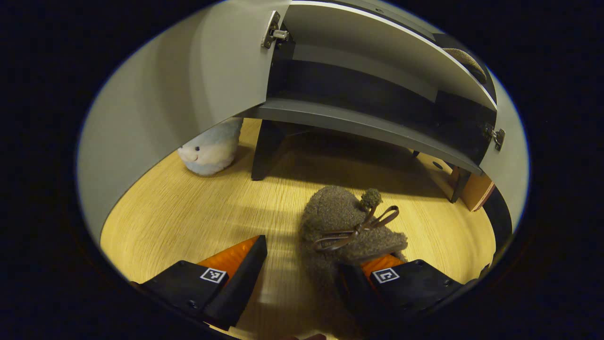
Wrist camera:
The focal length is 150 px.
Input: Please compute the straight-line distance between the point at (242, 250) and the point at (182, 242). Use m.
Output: about 0.113 meters
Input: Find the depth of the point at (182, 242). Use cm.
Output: about 13.1 centimeters
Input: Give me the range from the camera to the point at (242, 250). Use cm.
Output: about 10.4 centimeters
